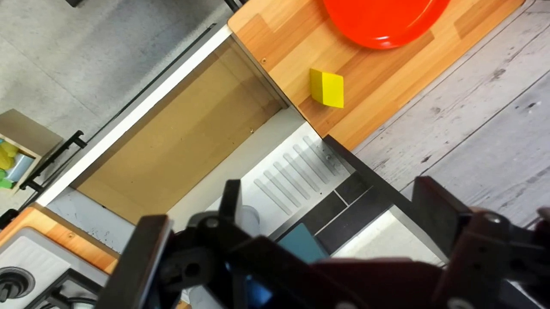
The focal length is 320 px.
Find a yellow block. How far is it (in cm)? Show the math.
Location: (328, 89)
Opposite edges: (326, 72), (326, 106)
Size in the image = 106 - 72 = 34 px
Actual size ~ 4.2 cm
Distance = focal length * actual size / size in the image = 320 * 4.2 / 34 = 39.5 cm
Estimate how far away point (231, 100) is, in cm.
49.8
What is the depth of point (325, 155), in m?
0.47
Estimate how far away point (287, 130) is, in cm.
46.3
